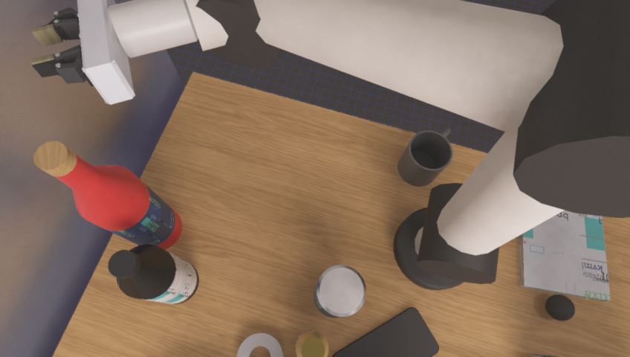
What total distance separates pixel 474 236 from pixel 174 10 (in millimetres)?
395

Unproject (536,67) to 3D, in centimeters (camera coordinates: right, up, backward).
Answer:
(13.0, 6.5, -22.5)

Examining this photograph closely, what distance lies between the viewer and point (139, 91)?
2.245 feet

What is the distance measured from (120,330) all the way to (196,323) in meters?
0.114

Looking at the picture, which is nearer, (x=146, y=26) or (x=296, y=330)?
(x=146, y=26)

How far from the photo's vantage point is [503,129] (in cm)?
26.2

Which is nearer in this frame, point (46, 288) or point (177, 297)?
point (177, 297)

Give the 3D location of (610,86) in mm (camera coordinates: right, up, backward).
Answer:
(146, 45, -190)

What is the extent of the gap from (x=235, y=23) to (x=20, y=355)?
587 mm

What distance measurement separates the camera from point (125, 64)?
0.399 m

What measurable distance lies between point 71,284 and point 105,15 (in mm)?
477

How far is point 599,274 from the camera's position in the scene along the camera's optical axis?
63.4 cm

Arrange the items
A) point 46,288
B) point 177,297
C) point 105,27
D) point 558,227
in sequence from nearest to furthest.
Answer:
point 105,27 → point 177,297 → point 46,288 → point 558,227

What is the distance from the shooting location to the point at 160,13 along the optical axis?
392 mm

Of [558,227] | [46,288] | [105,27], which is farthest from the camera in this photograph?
[558,227]

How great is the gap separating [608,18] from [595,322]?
597 millimetres

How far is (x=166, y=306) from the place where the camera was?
601 millimetres

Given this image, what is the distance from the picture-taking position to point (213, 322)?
59.6 centimetres

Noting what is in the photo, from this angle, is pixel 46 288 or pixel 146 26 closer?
pixel 146 26

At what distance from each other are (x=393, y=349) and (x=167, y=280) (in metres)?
0.348

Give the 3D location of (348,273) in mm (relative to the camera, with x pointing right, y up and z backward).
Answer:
(45, -126, -510)

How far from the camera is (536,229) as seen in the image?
65.7cm

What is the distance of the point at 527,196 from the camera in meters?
0.298
